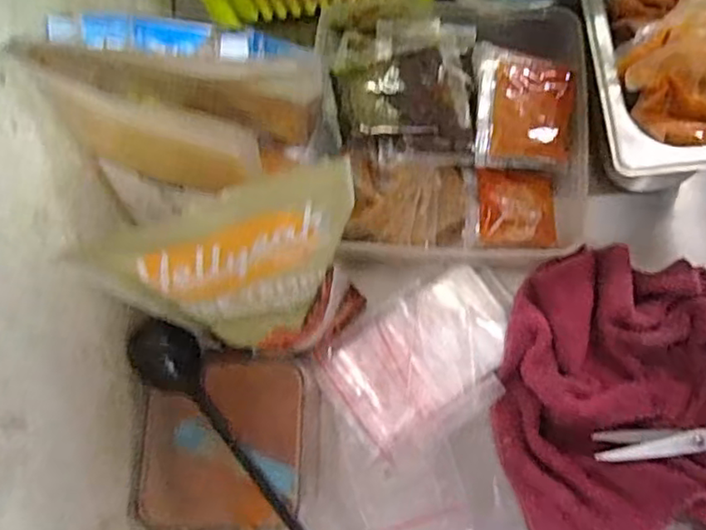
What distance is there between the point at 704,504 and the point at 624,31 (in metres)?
0.326

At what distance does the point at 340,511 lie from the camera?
0.435m

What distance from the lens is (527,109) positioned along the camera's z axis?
44.5 centimetres

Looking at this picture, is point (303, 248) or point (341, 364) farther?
point (341, 364)

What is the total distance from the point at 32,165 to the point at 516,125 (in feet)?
0.996

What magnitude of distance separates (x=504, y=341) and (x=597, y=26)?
228 millimetres

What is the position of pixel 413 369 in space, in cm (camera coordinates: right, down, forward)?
(4.4, 7.3, 44.5)

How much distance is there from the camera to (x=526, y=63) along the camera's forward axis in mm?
448

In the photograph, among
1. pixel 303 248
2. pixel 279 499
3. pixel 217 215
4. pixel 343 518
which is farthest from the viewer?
pixel 343 518

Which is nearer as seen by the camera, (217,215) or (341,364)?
(217,215)

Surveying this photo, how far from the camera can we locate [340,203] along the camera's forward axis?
0.319 metres

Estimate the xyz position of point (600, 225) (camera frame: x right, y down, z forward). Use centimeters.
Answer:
(19.6, -3.1, 48.5)

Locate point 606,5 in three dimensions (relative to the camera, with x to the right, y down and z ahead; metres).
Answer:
(0.179, -0.182, 0.430)

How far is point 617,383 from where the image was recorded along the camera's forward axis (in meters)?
0.428

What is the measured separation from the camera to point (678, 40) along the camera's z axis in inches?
14.79

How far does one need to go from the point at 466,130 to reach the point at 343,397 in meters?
0.211

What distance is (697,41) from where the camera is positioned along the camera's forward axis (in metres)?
0.371

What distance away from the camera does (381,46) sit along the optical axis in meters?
0.470

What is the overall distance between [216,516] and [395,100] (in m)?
0.303

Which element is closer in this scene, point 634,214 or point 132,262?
point 132,262

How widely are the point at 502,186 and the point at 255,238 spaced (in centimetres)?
22.5

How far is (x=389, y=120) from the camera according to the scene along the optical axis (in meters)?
0.459

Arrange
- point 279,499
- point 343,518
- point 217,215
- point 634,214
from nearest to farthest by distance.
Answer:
point 217,215 < point 279,499 < point 343,518 < point 634,214
